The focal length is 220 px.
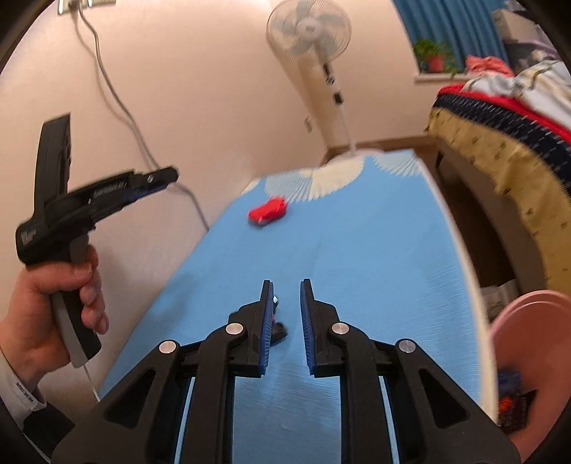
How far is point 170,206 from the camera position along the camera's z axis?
0.393m

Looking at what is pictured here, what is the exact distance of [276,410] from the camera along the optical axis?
0.154 metres

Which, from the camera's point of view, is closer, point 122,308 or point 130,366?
point 130,366

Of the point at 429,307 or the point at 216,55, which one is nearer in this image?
the point at 429,307

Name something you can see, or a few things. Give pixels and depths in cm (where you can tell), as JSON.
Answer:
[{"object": "packet", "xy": [278, 327], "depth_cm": 21.5}, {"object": "pink bin", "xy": [531, 364]}]

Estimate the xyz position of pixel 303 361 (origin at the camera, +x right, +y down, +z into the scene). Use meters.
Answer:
(0.018, 0.125, 0.190)

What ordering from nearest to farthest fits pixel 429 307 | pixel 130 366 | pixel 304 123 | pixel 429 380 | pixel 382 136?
pixel 429 380 < pixel 429 307 < pixel 130 366 < pixel 304 123 < pixel 382 136

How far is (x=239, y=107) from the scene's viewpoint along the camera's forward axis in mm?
606

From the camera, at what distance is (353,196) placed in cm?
39.3

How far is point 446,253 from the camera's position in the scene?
20.8 cm

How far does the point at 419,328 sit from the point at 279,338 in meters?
0.143

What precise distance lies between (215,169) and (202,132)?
101 millimetres

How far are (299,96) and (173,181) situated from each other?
1.216 metres

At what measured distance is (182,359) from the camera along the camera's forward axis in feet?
0.201

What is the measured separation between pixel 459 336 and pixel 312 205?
0.341m

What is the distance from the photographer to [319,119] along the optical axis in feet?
4.459

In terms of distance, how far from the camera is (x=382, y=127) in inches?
49.35

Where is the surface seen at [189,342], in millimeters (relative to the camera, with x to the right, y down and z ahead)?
(-131, 147, 253)
